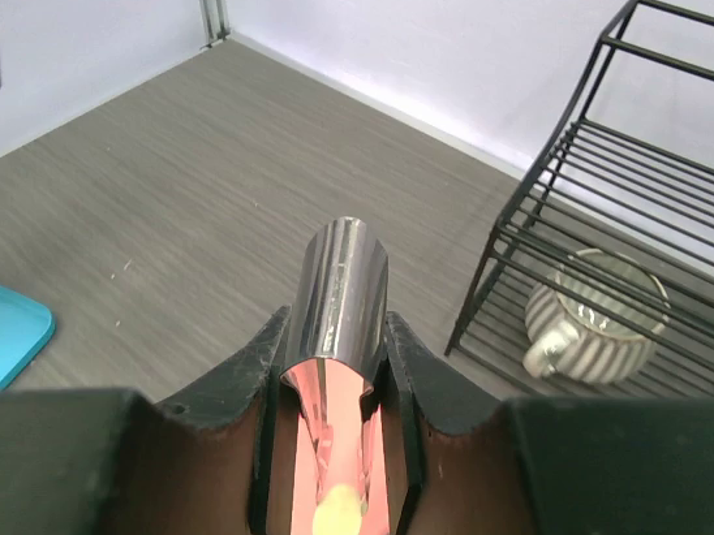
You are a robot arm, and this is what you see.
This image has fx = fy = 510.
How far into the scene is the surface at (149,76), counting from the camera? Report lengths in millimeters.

Estimated at 709 mm.

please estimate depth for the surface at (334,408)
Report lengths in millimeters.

It's about 103 mm away.

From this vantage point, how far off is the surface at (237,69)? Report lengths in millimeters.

About 709 mm from the camera.

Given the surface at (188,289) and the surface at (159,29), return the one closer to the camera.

The nearer one is the surface at (188,289).

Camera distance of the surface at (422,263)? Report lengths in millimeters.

Around 511 mm.

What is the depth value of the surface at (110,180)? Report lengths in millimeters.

Its depth is about 562 mm.

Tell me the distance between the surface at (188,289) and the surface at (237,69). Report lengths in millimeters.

About 377 mm.

